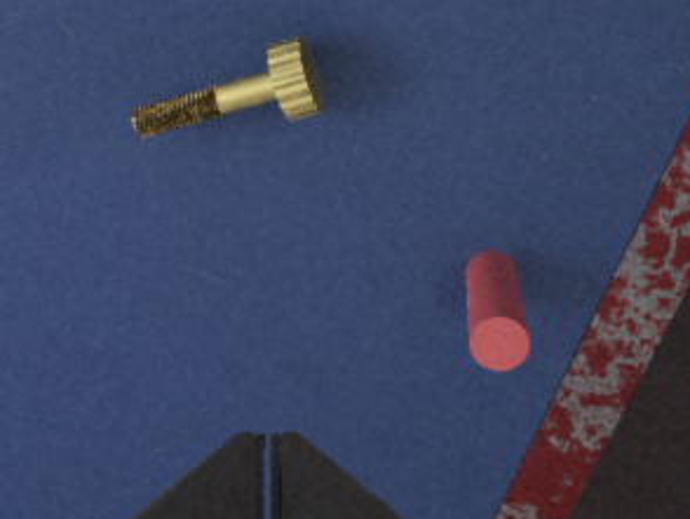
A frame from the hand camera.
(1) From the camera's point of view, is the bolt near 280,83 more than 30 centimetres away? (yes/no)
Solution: Yes.
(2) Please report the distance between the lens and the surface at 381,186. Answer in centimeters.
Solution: 47.8 centimetres.
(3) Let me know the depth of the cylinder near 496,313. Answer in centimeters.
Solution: 41.3 centimetres.
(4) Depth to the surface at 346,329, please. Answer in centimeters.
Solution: 50.9 centimetres.
